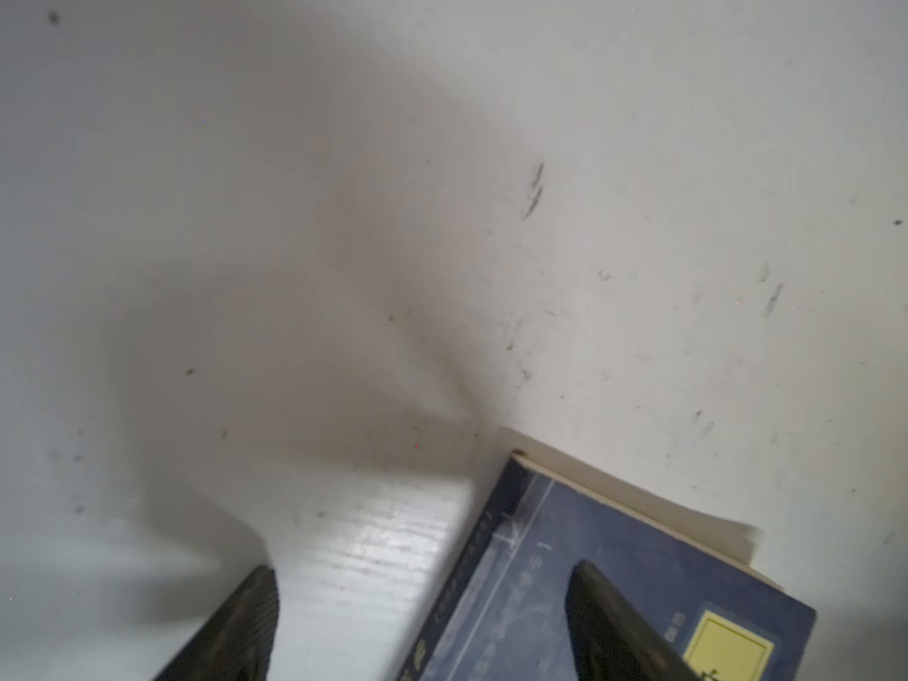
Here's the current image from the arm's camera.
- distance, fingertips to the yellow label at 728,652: 4.7 inches
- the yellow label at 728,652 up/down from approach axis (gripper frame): down by 2.2 inches
